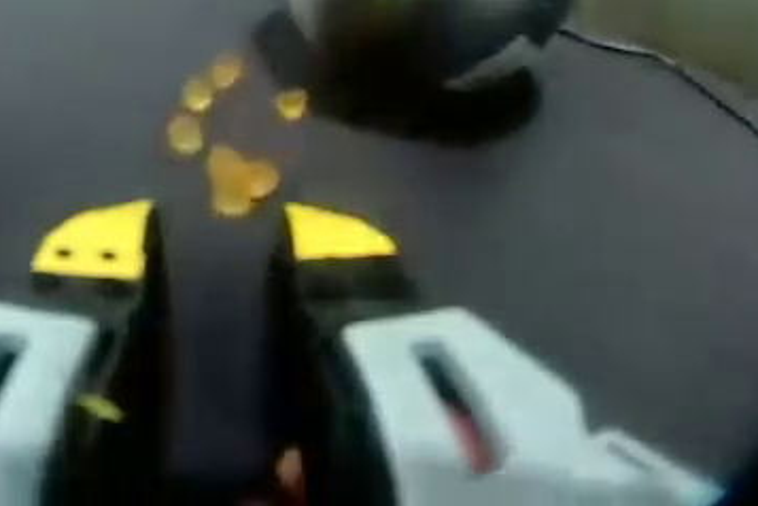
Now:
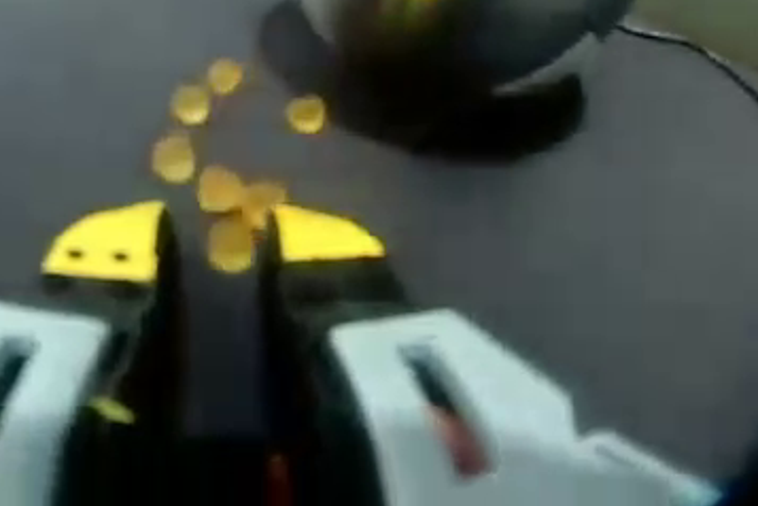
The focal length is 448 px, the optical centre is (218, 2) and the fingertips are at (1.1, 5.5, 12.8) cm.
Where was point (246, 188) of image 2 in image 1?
[246, 164]
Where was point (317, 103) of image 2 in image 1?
[301, 94]
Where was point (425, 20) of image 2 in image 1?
[397, 30]
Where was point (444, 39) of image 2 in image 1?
[414, 45]
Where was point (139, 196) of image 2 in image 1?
[136, 188]
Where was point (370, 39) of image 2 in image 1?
[351, 45]
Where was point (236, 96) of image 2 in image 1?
[235, 89]
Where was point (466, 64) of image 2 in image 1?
[432, 66]
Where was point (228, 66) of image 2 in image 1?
[227, 64]
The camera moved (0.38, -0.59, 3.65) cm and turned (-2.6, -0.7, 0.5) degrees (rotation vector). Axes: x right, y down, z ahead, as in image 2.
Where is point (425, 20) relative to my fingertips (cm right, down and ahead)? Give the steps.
In image 1: (397, 30)
Lens distortion: too large to triangulate
Depth by eye ≈ 13.4 cm
Right of the camera ≈ 6.7 cm
Down from the camera ≈ 0.6 cm
Offset = (right, down, depth) - fingertips = (6.7, 0.6, 13.4) - (1.1, 5.5, 12.8) = (5.6, -4.9, 0.6) cm
Between the fingers? no
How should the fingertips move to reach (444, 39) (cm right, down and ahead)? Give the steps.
In image 1: (414, 45)
Lens distortion: too large to triangulate
Depth by eye ≈ 13.4 cm
Right of the camera ≈ 7.5 cm
Down from the camera ≈ 1.2 cm
Offset = (right, down, depth) - fingertips = (7.5, 1.2, 13.4) - (1.1, 5.5, 12.8) = (6.4, -4.3, 0.6) cm
Between the fingers? no
